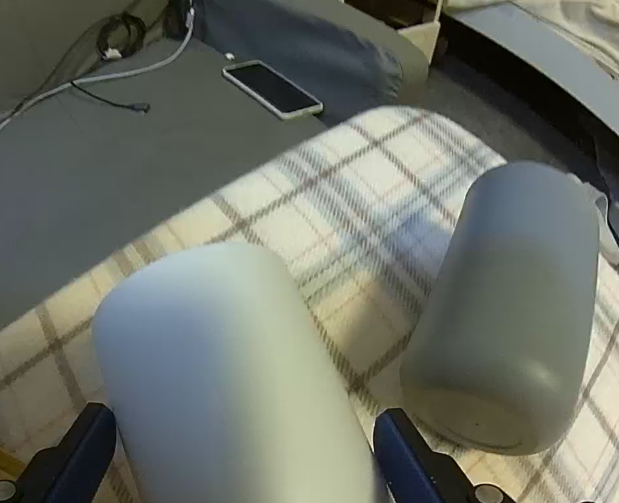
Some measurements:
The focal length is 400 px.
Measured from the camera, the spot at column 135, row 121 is 53.1 centimeters away.
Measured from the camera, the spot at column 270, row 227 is 19.9 centimeters away.
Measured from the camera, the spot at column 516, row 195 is 14.5 centimeters away.
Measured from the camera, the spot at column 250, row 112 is 55.2 centimeters away.
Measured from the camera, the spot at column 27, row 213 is 43.1 centimeters away.
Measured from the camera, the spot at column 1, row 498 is 5.0 centimeters away.
